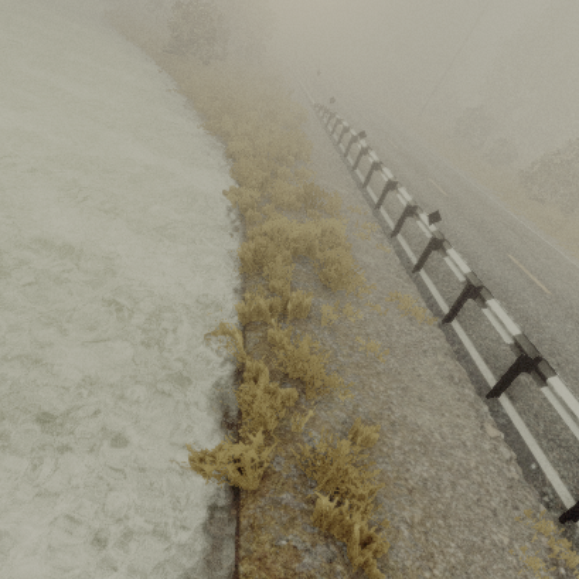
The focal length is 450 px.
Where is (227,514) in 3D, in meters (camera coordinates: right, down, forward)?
(-0.59, 2.11, 3.97)

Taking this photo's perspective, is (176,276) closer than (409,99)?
Yes

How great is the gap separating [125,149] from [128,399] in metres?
9.58

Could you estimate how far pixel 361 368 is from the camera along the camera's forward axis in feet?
21.2

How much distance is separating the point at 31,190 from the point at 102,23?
3128 centimetres

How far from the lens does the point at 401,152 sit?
78.9 ft

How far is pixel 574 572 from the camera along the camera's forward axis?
14.7 feet

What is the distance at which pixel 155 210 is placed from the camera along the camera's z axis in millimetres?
9821

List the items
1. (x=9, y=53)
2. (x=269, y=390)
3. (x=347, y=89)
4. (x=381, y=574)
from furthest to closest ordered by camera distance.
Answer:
(x=347, y=89)
(x=9, y=53)
(x=269, y=390)
(x=381, y=574)

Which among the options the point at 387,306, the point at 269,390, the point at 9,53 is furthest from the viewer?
the point at 9,53

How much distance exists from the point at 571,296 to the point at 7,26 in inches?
1036

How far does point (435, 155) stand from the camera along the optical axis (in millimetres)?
28642

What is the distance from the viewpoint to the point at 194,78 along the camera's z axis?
22.3 metres

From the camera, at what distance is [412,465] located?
5115mm

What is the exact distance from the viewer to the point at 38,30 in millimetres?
23998

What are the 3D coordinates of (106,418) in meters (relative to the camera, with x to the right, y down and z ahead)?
(-2.03, 1.43, 4.71)

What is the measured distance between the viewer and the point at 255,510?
401cm

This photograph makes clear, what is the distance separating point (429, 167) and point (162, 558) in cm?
2211

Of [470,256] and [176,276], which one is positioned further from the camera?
[470,256]

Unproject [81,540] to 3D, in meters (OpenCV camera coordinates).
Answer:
(-1.79, 2.16, 3.52)

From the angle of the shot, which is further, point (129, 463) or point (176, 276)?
point (176, 276)

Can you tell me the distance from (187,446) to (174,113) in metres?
15.8
